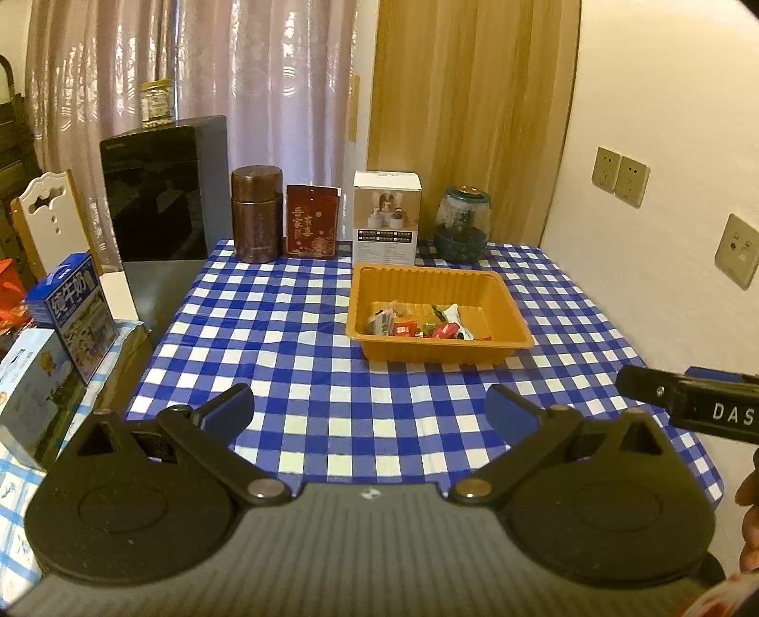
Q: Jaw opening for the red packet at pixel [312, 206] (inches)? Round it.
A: 4 inches
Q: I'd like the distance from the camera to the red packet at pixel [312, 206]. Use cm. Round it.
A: 71 centimetres
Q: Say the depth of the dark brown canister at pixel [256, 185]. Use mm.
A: 660 millimetres
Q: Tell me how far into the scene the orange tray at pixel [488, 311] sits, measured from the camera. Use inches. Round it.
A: 25 inches
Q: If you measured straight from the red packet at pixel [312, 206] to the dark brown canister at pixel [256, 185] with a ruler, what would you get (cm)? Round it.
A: 12 centimetres
